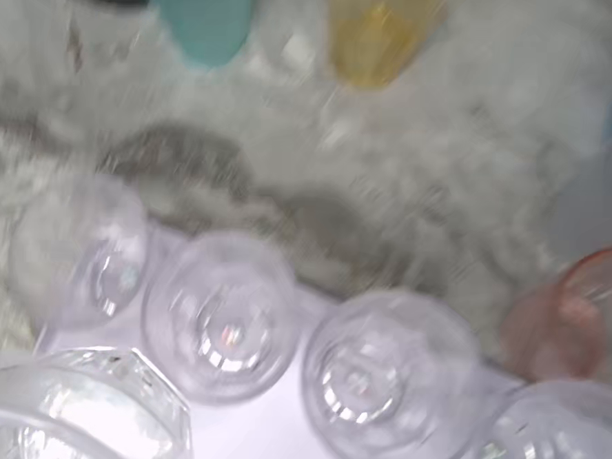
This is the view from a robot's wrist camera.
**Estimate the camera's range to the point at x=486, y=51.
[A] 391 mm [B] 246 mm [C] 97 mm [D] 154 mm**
[A]

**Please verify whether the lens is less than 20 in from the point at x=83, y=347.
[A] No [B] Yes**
[B]

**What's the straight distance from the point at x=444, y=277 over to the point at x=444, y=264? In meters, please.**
0.008 m

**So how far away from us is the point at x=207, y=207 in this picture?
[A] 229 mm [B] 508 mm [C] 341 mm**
[C]

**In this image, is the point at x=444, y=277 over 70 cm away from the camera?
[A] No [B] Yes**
[A]

